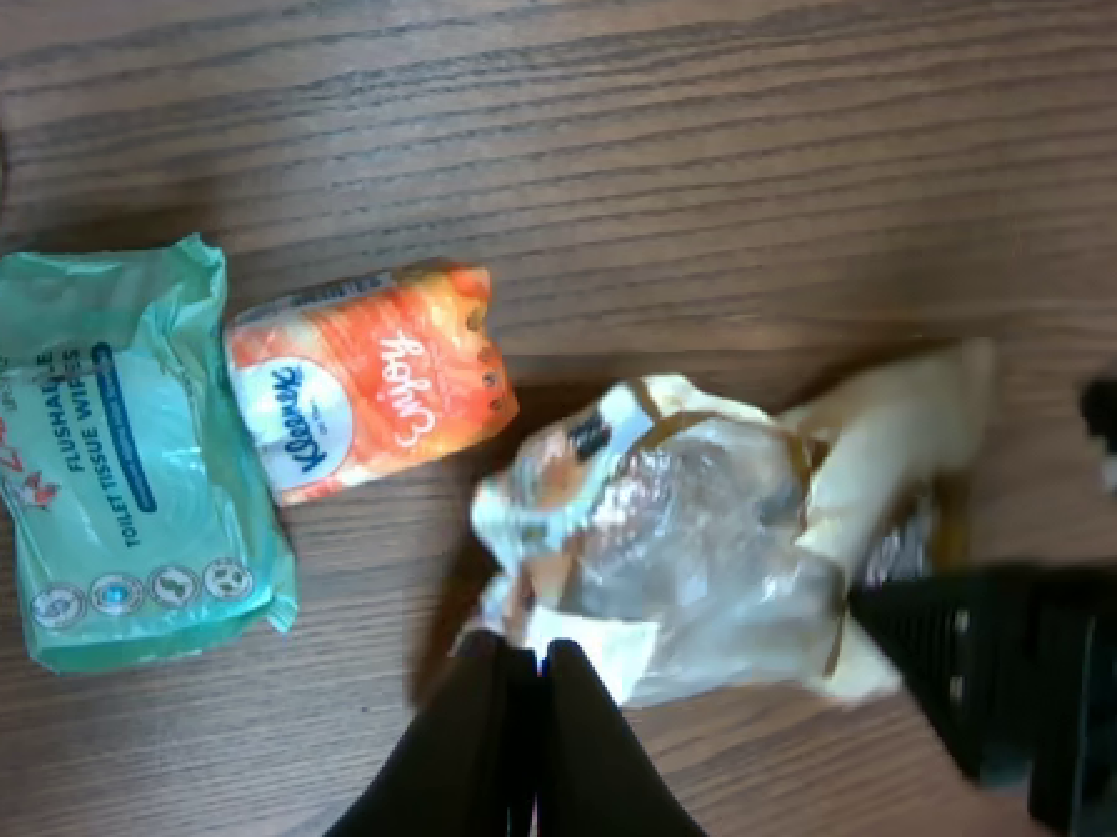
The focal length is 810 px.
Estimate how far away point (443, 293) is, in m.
0.23
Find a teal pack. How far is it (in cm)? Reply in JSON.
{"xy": [68, 338], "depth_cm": 19.5}
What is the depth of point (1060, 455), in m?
0.35
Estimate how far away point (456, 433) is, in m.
0.23
